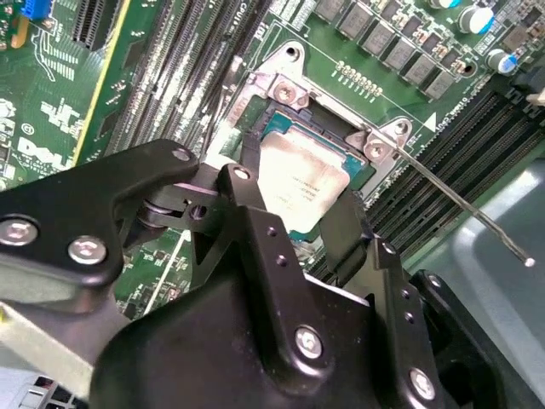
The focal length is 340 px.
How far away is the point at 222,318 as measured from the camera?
0.065 m

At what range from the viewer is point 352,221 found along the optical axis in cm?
13.0

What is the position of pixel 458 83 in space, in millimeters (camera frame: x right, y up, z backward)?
(75, 47, -134)

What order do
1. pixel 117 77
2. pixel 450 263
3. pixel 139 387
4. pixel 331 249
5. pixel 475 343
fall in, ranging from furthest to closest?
1. pixel 450 263
2. pixel 331 249
3. pixel 117 77
4. pixel 475 343
5. pixel 139 387

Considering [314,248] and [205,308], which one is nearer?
[205,308]

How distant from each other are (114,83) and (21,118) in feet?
0.209

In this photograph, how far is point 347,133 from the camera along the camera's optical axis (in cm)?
14.6

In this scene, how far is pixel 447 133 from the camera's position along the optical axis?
14.5 cm

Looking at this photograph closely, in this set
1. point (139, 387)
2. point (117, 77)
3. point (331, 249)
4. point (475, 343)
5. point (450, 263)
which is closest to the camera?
point (139, 387)

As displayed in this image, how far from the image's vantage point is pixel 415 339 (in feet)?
0.259

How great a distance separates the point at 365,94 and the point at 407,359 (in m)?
0.101

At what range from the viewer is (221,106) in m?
0.139

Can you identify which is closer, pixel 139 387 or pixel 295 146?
pixel 139 387

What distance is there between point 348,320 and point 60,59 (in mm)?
142

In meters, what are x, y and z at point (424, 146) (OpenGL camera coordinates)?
(0.068, 0.025, -0.149)

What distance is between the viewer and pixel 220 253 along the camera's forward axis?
94mm

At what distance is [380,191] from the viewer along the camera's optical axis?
0.532 ft

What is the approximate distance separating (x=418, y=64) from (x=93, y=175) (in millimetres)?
116

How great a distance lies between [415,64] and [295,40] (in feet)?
0.151

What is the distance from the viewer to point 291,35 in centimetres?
12.5

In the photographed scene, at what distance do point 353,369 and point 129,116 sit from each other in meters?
0.126

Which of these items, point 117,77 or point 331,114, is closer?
point 117,77

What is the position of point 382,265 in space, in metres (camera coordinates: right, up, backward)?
(0.034, -0.019, -0.103)
